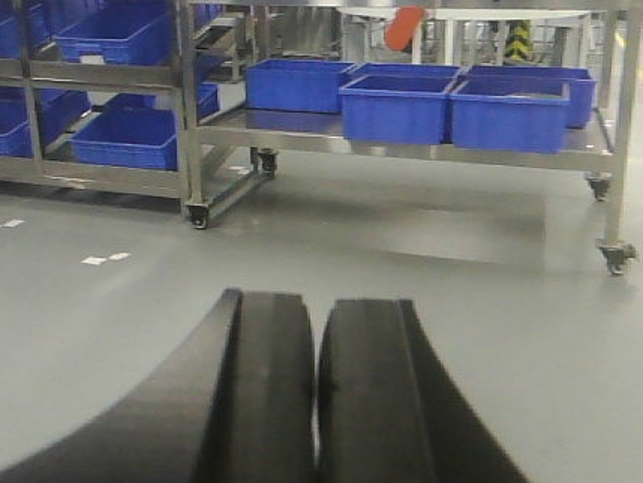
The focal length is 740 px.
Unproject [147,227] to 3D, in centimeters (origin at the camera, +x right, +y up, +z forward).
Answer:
(-64.9, 5.3, 276.3)

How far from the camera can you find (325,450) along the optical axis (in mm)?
80

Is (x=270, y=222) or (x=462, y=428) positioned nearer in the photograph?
(x=462, y=428)

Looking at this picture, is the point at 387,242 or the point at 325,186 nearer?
the point at 387,242

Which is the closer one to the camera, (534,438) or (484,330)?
(534,438)

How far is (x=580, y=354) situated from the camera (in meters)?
1.928

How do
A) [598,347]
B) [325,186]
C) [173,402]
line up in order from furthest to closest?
[325,186]
[598,347]
[173,402]

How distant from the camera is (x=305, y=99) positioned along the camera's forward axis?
266.9 centimetres

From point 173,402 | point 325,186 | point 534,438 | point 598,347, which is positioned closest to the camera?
point 173,402

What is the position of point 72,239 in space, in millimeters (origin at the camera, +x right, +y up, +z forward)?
(-897, 8, 2671)

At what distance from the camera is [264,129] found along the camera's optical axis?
2469mm

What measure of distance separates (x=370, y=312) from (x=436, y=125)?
219.8 cm

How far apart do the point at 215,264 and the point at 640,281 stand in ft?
4.312

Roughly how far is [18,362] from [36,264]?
626 millimetres

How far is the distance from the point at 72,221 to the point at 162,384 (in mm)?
2928

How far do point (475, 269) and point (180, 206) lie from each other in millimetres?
1212

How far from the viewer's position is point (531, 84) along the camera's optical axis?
2538 millimetres

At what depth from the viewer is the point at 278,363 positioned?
0.315 ft

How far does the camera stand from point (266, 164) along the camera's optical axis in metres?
3.204

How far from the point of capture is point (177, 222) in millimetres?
2804

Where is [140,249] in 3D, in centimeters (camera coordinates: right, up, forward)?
(-62.6, -2.8, 256.3)

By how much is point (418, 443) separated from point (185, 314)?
2100 mm

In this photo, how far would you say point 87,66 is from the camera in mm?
2581
